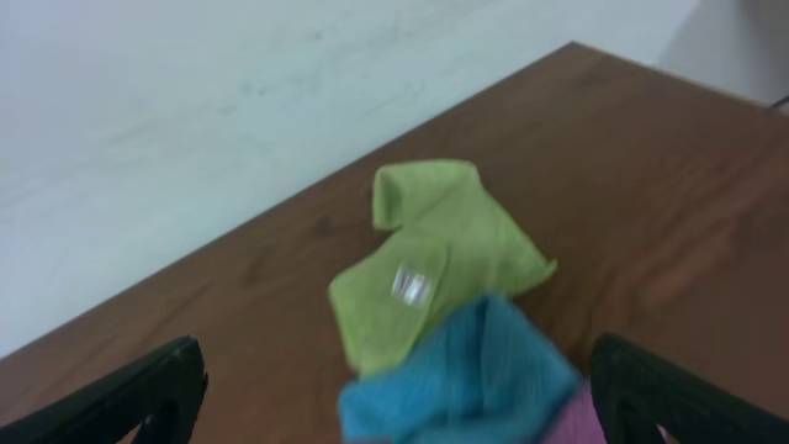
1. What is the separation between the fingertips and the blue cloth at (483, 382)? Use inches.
8.2 inches.
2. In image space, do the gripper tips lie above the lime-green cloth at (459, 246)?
No.
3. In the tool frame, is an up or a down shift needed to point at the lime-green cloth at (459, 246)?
Down.
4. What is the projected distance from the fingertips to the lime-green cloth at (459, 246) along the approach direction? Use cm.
23.6 centimeters.
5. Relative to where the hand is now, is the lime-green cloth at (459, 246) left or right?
Right.
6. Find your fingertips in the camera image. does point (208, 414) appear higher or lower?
Lower.
